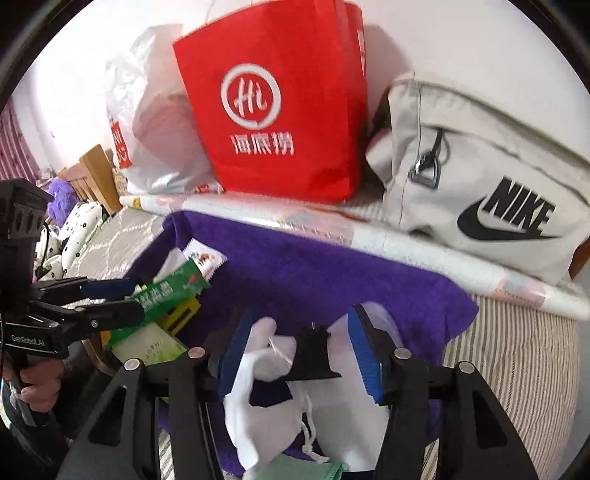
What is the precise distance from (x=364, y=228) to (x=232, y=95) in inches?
8.75

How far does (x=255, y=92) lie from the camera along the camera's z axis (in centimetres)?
21.0

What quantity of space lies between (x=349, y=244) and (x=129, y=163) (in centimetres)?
38.0

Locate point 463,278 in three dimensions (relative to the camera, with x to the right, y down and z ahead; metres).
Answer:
(0.157, 0.026, 0.177)

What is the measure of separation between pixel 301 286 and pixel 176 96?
351mm

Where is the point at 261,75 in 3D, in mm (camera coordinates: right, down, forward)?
(-41, -191, 191)

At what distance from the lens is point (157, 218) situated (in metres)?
0.35

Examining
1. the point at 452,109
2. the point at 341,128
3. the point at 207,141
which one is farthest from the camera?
the point at 207,141

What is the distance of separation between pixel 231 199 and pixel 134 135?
0.20 meters

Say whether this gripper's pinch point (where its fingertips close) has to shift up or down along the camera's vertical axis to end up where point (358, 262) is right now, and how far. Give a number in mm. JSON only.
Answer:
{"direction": "up", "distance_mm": 26}

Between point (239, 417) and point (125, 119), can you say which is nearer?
point (239, 417)

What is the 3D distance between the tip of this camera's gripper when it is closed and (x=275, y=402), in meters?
0.09

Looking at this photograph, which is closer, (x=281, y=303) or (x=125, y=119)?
(x=281, y=303)

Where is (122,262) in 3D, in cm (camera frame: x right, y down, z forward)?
(-29.4, 1.9, 29.3)

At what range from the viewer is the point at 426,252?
0.20 metres

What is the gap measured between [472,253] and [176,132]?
44.1 centimetres

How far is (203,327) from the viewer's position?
20.3 centimetres

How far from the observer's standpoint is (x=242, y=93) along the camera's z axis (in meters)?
0.22

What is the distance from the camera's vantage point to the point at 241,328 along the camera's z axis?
9.7 cm

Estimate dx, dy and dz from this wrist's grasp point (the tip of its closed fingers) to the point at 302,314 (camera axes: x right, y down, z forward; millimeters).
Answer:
(1, 21, 75)

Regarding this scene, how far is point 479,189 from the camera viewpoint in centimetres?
16.0

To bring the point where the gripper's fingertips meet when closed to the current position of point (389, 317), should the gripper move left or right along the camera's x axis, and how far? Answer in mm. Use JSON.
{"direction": "right", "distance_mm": 74}

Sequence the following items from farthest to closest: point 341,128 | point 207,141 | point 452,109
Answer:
point 207,141 → point 341,128 → point 452,109

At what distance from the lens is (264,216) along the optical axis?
0.836ft

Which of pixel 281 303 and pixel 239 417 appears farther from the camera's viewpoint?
pixel 281 303

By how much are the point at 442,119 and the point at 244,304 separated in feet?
0.89

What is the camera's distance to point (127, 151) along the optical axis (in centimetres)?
27.7
